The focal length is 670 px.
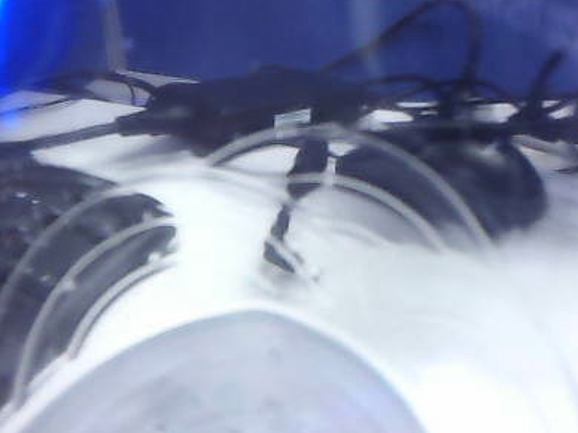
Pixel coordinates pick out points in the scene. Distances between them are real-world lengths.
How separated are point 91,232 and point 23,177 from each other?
0.056m

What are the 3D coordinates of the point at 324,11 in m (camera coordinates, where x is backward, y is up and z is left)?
(-0.569, 0.176, -0.030)

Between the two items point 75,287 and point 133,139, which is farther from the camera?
point 133,139

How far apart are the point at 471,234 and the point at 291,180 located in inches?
3.97

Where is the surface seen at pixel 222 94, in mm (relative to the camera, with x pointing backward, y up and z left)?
(-413, 75, 41)

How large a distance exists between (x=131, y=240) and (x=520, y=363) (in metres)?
0.169

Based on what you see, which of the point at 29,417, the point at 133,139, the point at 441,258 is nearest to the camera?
the point at 29,417

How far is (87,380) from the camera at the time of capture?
24.9cm

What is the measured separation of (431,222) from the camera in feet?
1.117

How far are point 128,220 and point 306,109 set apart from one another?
0.156m

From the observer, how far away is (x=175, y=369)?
25.4 centimetres

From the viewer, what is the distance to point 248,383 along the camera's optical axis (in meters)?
0.248

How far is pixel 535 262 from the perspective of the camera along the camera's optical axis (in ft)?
1.027

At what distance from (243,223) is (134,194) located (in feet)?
0.180

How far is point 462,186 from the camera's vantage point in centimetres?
33.7

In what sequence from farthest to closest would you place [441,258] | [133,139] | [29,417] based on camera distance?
1. [133,139]
2. [441,258]
3. [29,417]

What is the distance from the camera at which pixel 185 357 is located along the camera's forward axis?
259 mm

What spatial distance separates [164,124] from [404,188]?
0.472ft

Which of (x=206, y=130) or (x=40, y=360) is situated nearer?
(x=40, y=360)

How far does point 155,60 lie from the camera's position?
0.679 m

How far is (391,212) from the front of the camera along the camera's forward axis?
35.1cm

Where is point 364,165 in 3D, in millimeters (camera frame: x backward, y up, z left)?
(-358, 27, -40)

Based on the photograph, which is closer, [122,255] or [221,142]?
[122,255]
